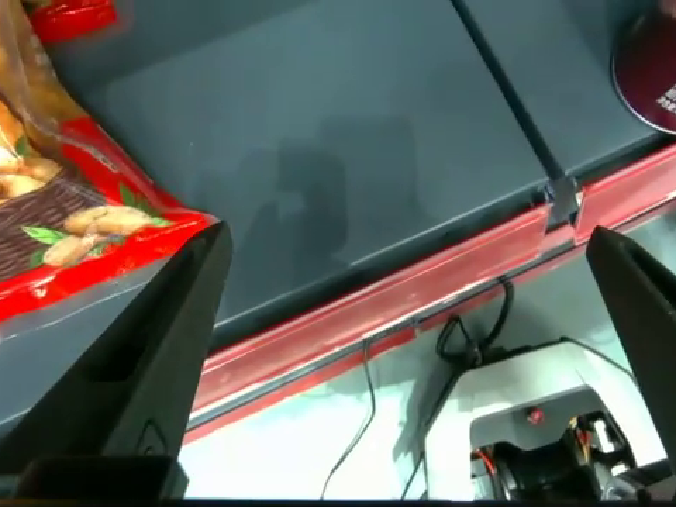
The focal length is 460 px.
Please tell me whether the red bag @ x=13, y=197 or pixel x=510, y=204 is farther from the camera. pixel x=510, y=204
